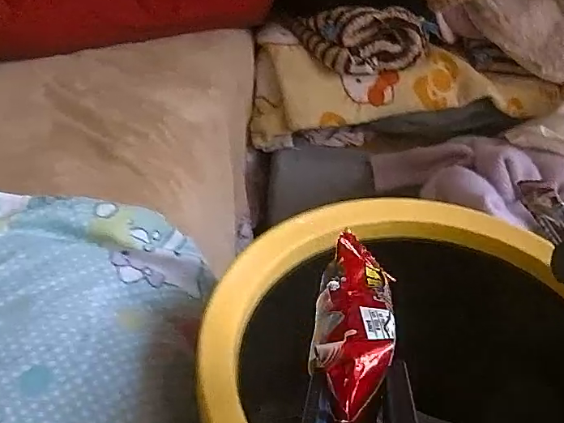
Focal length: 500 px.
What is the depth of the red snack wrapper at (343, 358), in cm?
11.6
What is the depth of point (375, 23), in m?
0.75
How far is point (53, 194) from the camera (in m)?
0.36
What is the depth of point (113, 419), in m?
0.23
